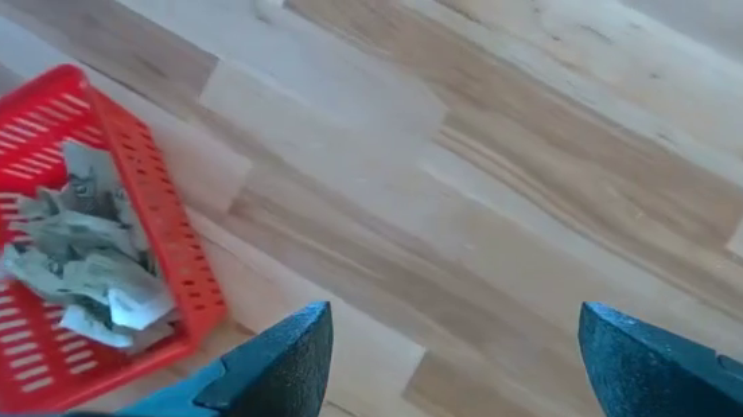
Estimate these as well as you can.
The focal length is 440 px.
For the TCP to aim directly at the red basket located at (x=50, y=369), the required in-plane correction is 217 millimetres to the left and 95 millimetres down.
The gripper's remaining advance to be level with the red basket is 106 millimetres.
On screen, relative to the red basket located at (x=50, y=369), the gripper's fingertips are higher.
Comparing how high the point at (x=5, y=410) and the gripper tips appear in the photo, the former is lower.
